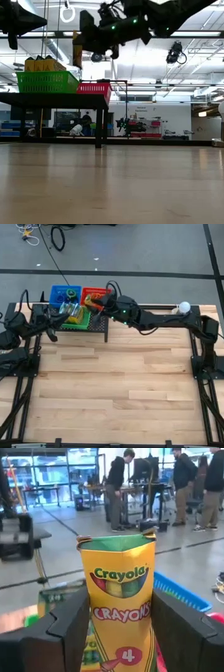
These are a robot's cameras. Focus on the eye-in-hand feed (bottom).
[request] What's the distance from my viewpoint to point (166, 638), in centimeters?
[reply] 8.8 centimeters
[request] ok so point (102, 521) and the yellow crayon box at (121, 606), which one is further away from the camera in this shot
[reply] point (102, 521)
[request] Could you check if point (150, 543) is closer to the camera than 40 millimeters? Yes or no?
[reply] no
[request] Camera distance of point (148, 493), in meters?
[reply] 4.337 meters
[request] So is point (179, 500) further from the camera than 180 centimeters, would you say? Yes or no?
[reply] yes
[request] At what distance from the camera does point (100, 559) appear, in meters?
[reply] 0.091 meters
